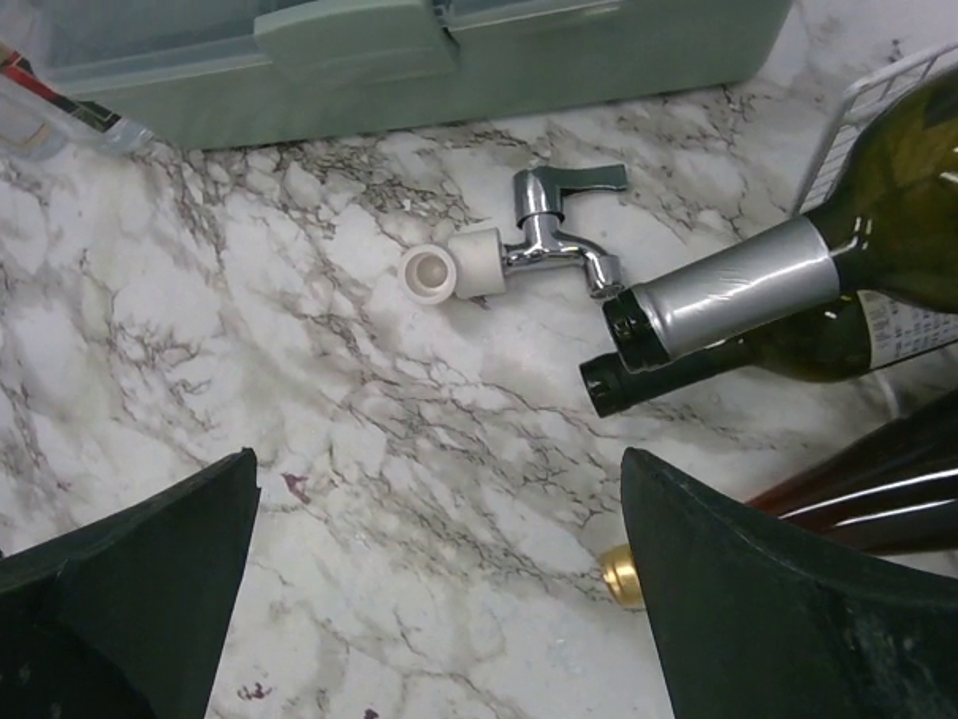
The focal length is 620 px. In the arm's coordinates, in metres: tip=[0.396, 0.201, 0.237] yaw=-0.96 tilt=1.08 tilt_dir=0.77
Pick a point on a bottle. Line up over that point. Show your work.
Bottle: at (887, 230)
Spot straight below the gripper: (563, 485)
Error right in the image ≈ 0.120 m
Error up in the image ≈ 0.067 m
Image right, in the arm's axes = (cos(yaw), sin(yaw)) = (cos(-0.96), sin(-0.96)) = (0.574, -0.819)
Image up, in the arm's axes = (-sin(yaw), cos(yaw)) = (0.819, 0.574)
Move = error right * image right + error up * image up = 0.120 * (0.574, -0.819) + 0.067 * (0.819, 0.574) = (0.124, -0.060) m
New position = tip + move = (0.396, 0.201) + (0.124, -0.060) = (0.520, 0.141) m
Distance to move = sqrt(0.124^2 + (-0.060)^2) = 0.138 m
Lined up already (within 0.02 m)? 0.138 >= 0.02, so no
